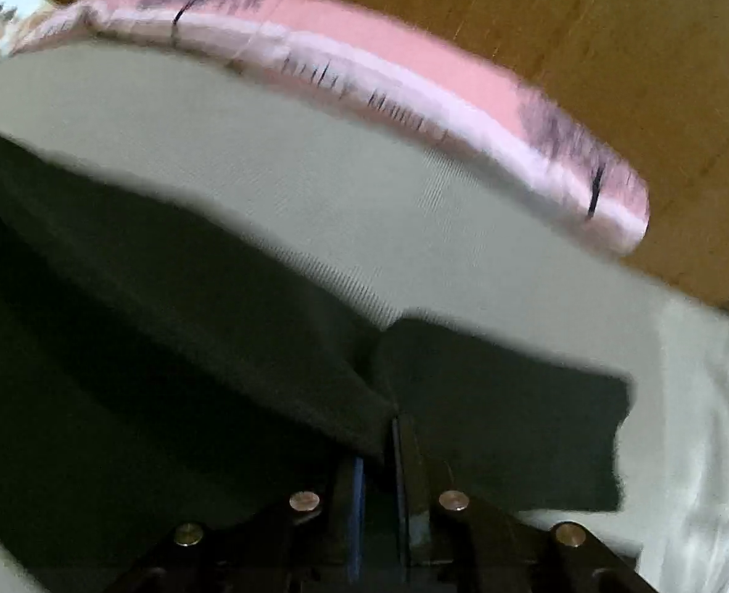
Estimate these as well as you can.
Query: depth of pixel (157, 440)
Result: In this image, the depth of pixel (157, 440) is roughly 0.151 m.
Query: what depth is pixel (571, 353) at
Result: Seen from the camera, pixel (571, 353) lies at a depth of 0.338 m.
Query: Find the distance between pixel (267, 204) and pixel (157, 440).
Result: As the crow flies, pixel (267, 204) to pixel (157, 440) is 0.226 m.
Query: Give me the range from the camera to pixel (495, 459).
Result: From the lens, pixel (495, 459) is about 0.184 m away.
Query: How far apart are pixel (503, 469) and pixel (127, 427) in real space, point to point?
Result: The distance from pixel (503, 469) to pixel (127, 427) is 0.196 m.
